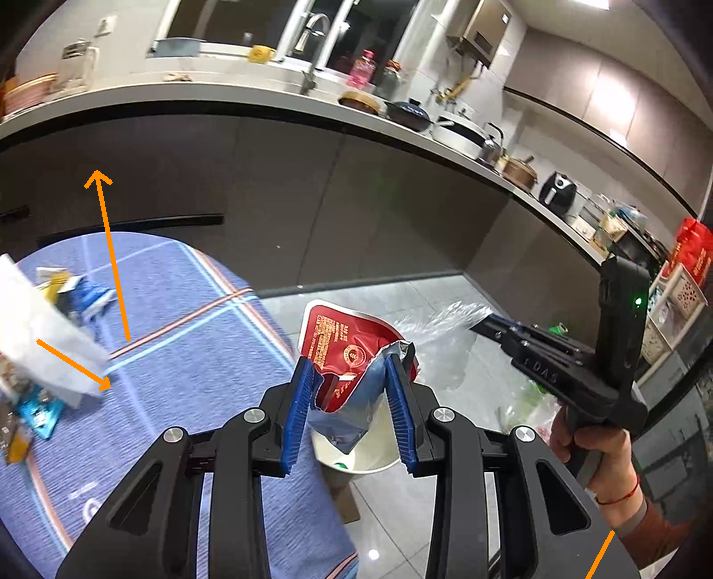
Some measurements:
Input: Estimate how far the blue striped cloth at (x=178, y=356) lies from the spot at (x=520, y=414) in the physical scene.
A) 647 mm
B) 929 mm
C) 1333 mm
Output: C)
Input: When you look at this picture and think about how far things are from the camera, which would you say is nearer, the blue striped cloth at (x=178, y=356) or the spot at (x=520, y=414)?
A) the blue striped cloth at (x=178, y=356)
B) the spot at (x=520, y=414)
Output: A)
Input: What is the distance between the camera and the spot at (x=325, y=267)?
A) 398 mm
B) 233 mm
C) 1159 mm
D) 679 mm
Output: C)
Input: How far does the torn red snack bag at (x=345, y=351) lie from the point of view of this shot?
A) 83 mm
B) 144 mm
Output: B)
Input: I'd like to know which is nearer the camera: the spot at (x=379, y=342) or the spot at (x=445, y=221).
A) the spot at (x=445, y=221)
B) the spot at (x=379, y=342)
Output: B)
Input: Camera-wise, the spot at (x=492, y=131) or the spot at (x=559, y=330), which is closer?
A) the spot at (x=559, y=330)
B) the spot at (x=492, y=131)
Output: A)
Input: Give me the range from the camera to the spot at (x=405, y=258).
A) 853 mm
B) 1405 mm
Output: B)
